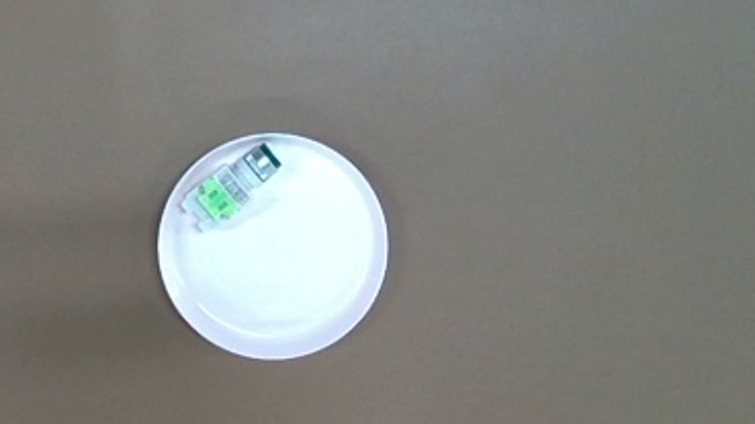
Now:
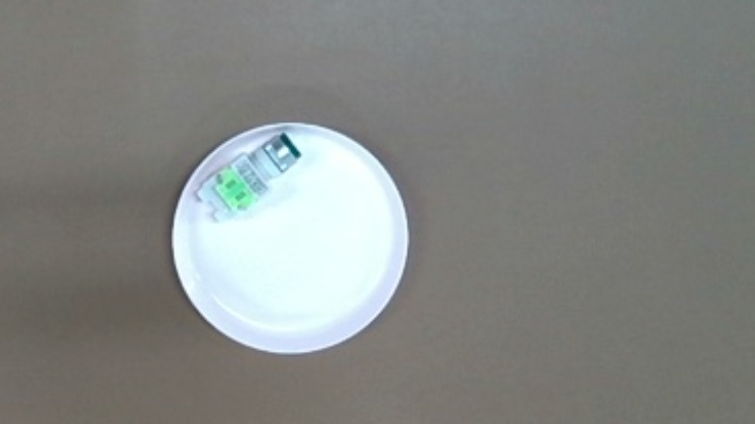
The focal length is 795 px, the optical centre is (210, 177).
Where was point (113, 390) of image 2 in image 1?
[104, 400]
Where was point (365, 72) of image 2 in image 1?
[341, 83]
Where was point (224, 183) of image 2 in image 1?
[206, 193]
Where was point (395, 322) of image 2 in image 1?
[379, 327]
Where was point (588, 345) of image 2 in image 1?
[569, 344]
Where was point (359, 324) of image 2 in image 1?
[343, 329]
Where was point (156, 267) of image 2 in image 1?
[143, 277]
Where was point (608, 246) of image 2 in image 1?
[585, 247]
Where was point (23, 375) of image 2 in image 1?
[15, 388]
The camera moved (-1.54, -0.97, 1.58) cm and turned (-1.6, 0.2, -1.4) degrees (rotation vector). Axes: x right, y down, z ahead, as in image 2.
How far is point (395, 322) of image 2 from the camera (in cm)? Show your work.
Same point in image 1: (379, 327)
Lens distortion: small
Corrected for the turn = (379, 327) rotated by (1.6, -0.2, 1.4) degrees = (372, 308)
Shift in x = 372 - 395 = -23 px
Pixels from centre = 372 - 210 = 162 px
Depth = (focal length × move right - pixels from centre × move ahead) / shift = (795 × (-1.54) - 162 × 1.58) / (-23) = (-1224.3 - 255.96) / (-23) = -1480.26 / (-23) = 64.4 cm
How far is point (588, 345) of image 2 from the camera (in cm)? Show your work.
Same point in image 1: (569, 344)
Lens distortion: small
Corrected for the turn = (569, 344) rotated by (1.6, -0.2, 1.4) degrees = (560, 329)
Shift in x = 560 - 588 = -28 px
Pixels from centre = 560 - 210 = 350 px
Depth = (focal length × move right - pixels from centre × move ahead) / shift = (795 × (-1.54) - 350 × 1.58) / (-28) = (-1224.3 - 553) / (-28) = -1777.3 / (-28) = 63.5 cm
